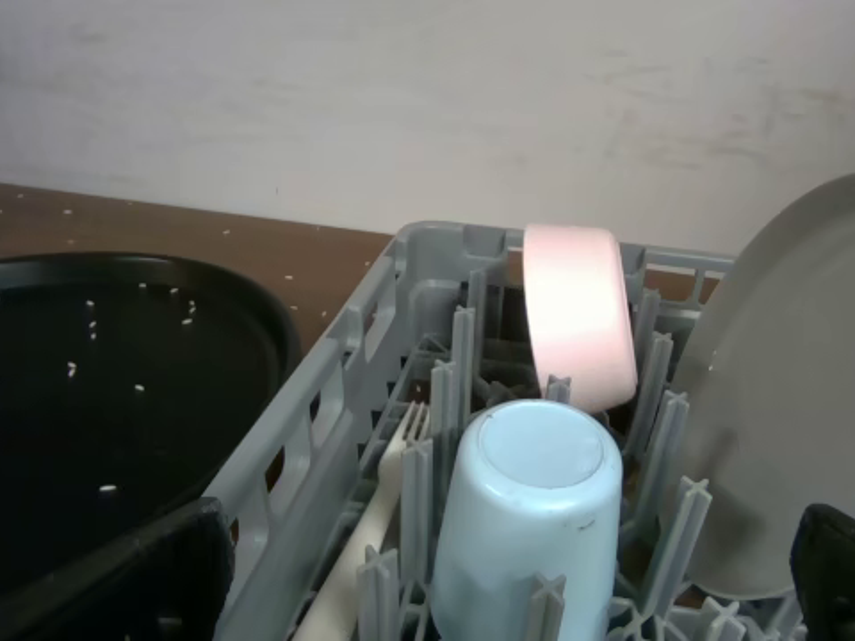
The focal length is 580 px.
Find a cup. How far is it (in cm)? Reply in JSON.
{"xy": [531, 519], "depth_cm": 18.3}
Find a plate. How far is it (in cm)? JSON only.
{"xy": [832, 371], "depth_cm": 24.6}
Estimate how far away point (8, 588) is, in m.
0.251
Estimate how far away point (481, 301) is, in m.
0.380
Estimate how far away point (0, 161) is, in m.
0.668
